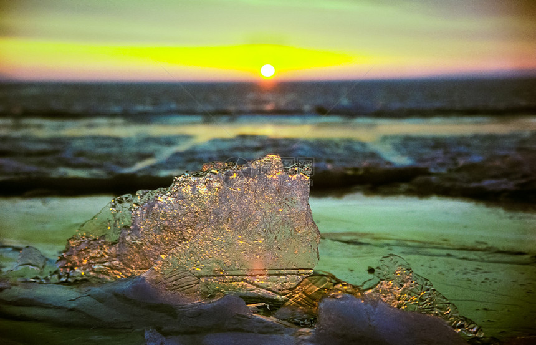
From the viewpoint of this photo, the ice shard located at <205, 233> is 32 inches away.
Straight-line distance, the spot at <291, 193> to the ice shard located at <205, 233>: 4 inches.
The spot at <170, 264> sits 31 inches from the camera.
Going straight from the spot at <165, 294> to the spot at <170, 264> covers 2 inches.
